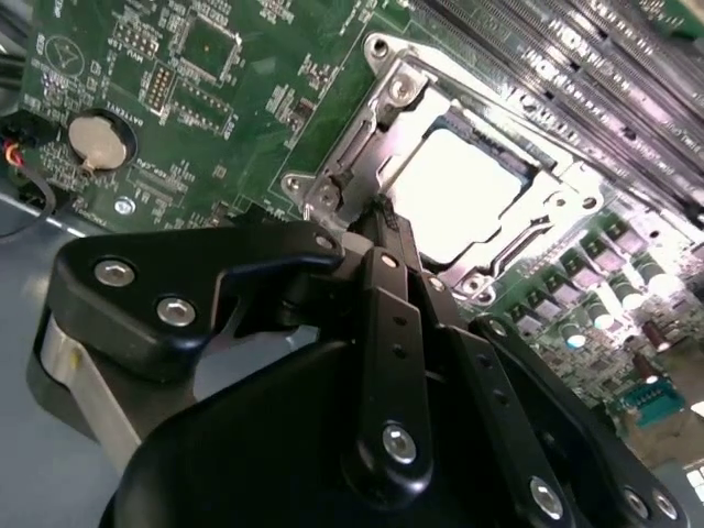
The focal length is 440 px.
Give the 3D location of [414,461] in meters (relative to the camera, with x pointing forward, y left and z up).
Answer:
(0.064, -0.009, -0.029)

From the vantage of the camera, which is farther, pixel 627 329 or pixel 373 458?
pixel 627 329

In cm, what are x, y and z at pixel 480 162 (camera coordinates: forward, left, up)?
(14.6, -4.3, 3.3)

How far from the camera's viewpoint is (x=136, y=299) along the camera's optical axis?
0.07 m

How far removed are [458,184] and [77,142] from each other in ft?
0.44

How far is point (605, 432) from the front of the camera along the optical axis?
0.10m

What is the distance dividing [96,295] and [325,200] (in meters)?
0.10

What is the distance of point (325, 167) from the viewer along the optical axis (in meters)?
0.15

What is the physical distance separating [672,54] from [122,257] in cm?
15.8

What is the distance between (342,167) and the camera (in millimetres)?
152

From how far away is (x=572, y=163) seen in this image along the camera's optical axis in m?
0.15

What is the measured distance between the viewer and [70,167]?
6.54 inches

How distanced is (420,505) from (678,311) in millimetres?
181

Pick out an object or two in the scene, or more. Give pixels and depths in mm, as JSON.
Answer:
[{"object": "cpu", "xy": [462, 193], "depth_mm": 153}, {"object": "round coin battery", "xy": [102, 139], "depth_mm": 152}, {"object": "socket", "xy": [363, 144], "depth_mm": 148}]

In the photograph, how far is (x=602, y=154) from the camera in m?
0.15

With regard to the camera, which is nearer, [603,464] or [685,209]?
[603,464]

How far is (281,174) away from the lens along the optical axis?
6.38 inches

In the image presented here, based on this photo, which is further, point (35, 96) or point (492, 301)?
point (492, 301)
